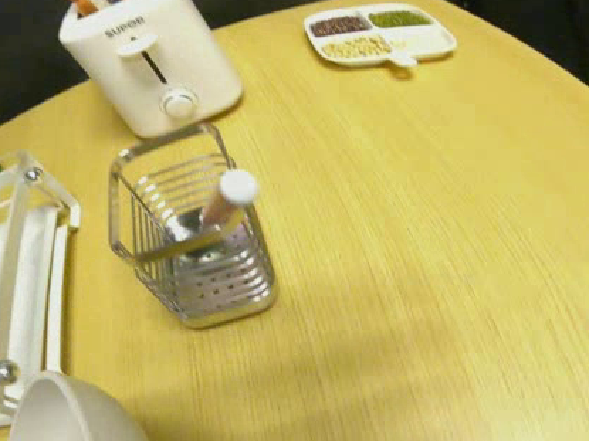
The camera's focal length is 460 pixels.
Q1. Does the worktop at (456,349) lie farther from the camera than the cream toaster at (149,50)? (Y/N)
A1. N.

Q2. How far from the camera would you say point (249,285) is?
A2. Approximately 0.260 m.

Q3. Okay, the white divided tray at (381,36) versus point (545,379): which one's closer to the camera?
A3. Point (545,379).

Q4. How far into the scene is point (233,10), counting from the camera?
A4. Approximately 0.686 m.

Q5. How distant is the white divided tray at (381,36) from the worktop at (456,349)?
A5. Approximately 0.383 m.

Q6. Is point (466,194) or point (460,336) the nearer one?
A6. Point (460,336).

